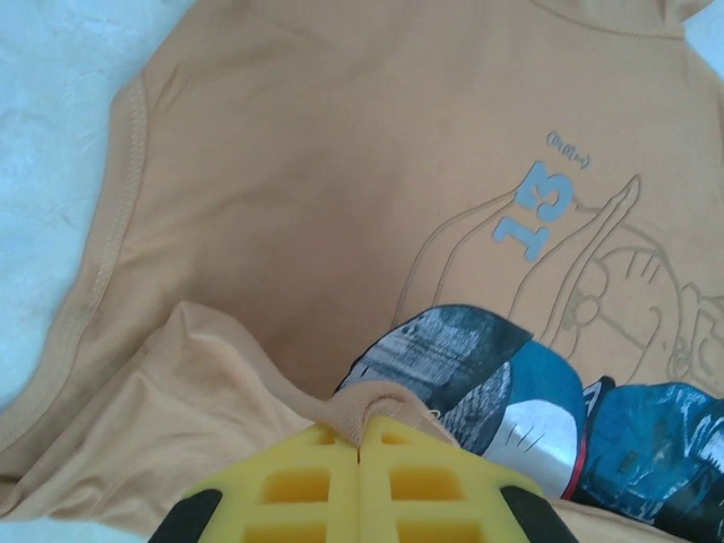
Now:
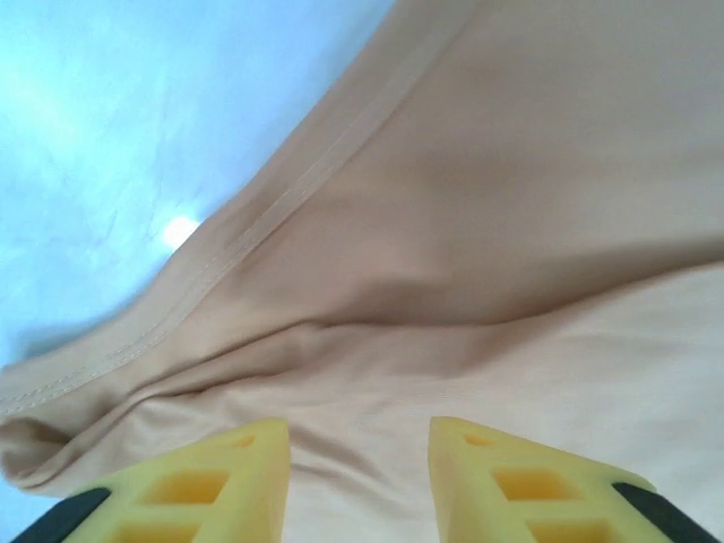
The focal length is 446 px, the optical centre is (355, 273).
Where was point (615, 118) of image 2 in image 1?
[87, 392]
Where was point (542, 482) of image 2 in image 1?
on the gripper
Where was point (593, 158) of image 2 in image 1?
[89, 412]
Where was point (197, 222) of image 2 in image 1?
out of view
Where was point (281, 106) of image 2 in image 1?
out of view
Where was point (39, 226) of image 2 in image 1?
out of view
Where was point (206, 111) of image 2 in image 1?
out of view
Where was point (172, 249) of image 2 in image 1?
out of view
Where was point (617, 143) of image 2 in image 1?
[96, 401]
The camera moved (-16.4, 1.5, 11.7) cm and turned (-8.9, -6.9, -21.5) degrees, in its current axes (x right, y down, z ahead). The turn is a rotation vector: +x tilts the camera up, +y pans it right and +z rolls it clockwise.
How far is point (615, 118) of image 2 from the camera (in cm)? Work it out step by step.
Same point in image 1: (87, 392)
Lens distortion: small
Corrected for the turn = (87, 392) rotated by (8.9, 6.9, 21.5) degrees = (147, 229)
Parallax in x = 147 - 615 = -468 px
Pixels from centre = 147 - 355 = -208 px
Depth = (focal length · move right - pixels from centre · move ahead) / parallax = (446 · (-16.4) - (-208) · 11.7) / (-468) = (-7314.4 - (-2433.6)) / (-468) = -4880.8 / (-468) = 10.4 cm
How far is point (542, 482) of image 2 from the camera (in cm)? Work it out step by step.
Same point in image 1: it moves with the camera, so can't triangulate
Depth by eye ≈ 7.0 cm
